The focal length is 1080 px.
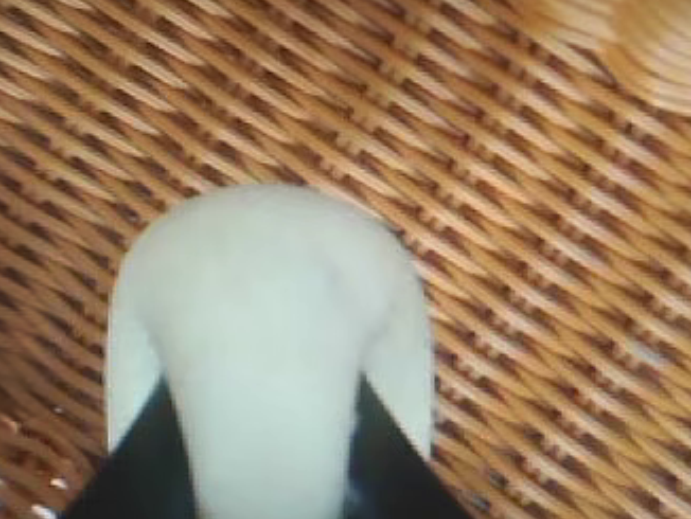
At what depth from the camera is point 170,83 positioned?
0.195 m

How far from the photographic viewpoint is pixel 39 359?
206 mm

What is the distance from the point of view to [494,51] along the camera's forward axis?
7.62 inches

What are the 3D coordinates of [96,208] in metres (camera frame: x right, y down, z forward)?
(-0.046, -0.009, 0.200)

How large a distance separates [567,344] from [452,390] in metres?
0.022

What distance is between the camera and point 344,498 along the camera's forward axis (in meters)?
0.093

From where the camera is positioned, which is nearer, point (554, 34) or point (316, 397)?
point (316, 397)

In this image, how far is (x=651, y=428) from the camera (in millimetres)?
202

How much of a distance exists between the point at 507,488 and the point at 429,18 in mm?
86

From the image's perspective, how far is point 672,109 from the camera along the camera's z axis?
7.57 inches

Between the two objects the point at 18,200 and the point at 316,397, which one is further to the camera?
the point at 18,200

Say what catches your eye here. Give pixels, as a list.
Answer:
- pastry [270, 376]

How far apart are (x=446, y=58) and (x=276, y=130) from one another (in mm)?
33

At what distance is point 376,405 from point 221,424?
20mm

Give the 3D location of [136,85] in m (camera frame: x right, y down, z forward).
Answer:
(-0.038, -0.032, 0.195)

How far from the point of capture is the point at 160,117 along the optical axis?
19.6cm

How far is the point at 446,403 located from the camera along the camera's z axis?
0.665 ft

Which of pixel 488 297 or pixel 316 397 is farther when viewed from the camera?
pixel 488 297
